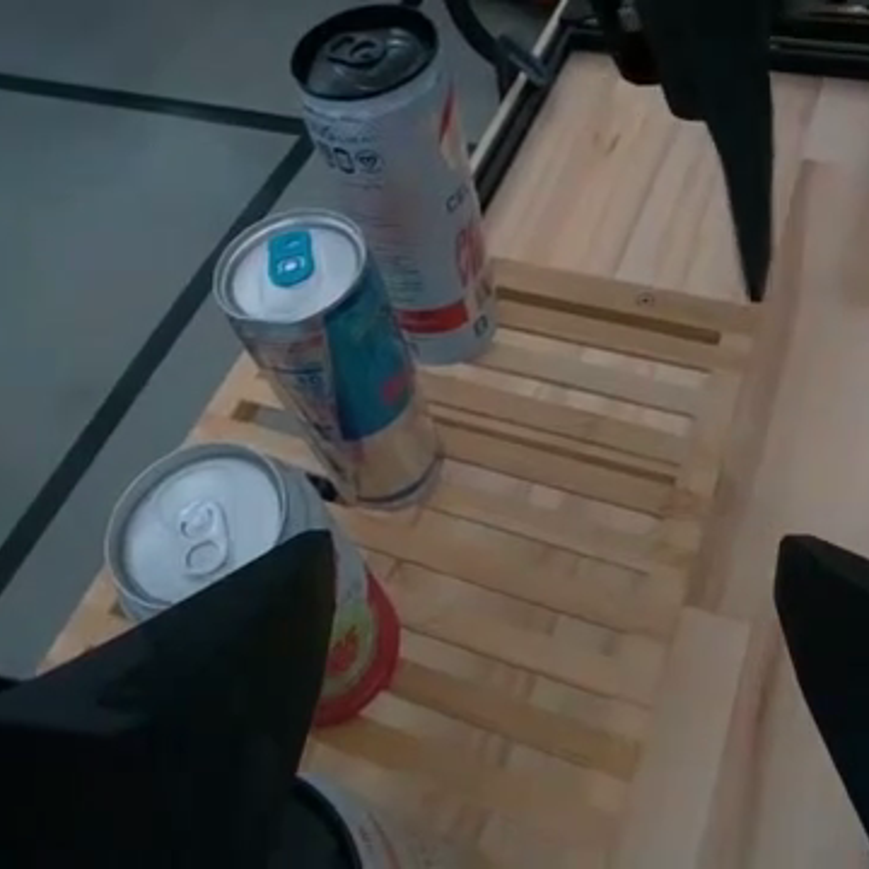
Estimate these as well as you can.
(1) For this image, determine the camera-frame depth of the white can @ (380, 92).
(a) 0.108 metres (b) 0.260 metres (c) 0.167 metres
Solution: (b)
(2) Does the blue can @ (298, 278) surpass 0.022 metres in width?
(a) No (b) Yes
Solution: (b)
